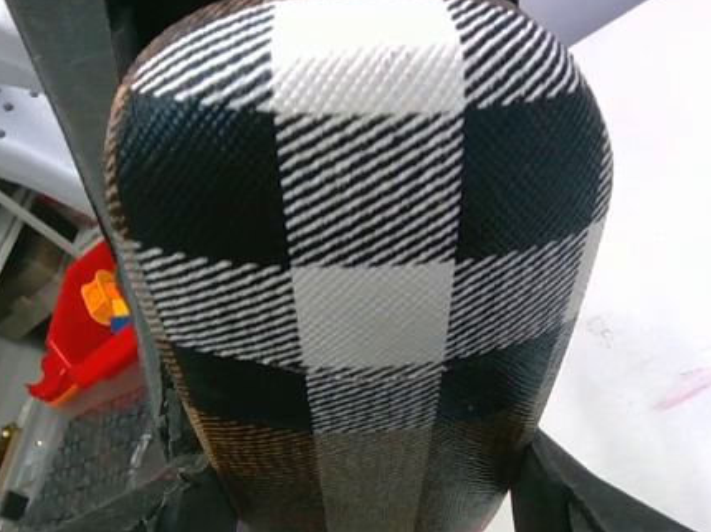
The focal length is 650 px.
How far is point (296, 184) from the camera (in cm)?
7.1
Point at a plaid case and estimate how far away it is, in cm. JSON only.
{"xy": [359, 162], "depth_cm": 7.0}
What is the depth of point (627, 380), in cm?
37.4
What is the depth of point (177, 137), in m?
0.068
